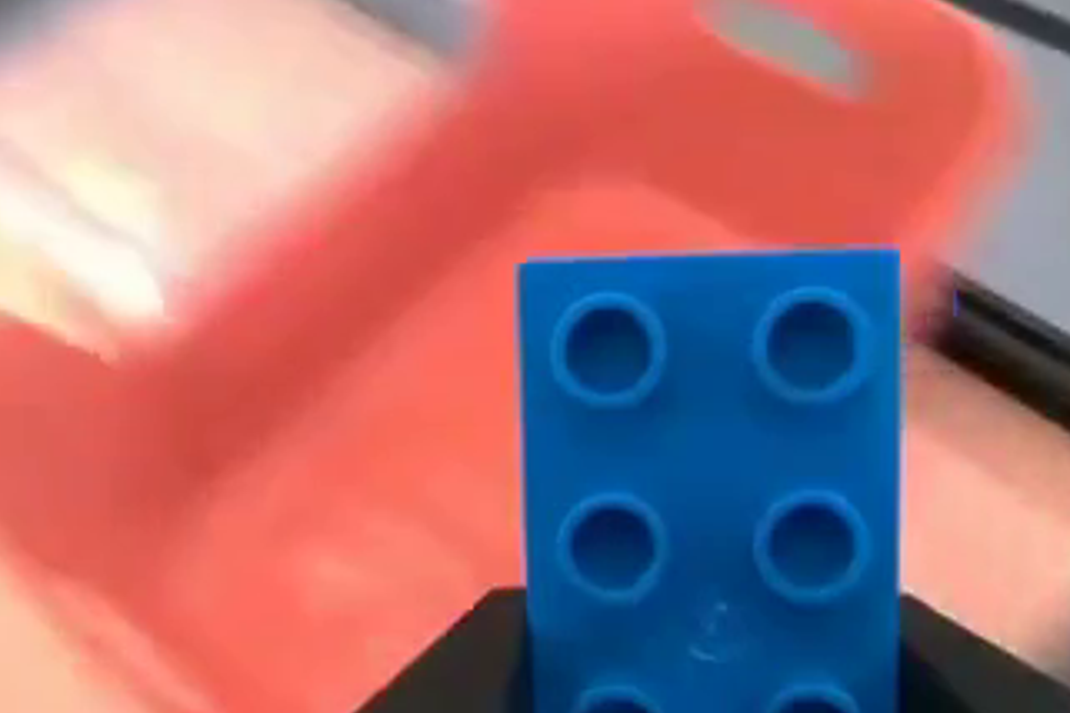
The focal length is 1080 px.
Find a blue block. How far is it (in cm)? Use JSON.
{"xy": [715, 608], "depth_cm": 9.0}
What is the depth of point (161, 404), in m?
0.328
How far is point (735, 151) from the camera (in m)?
0.380
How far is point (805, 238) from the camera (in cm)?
38.0
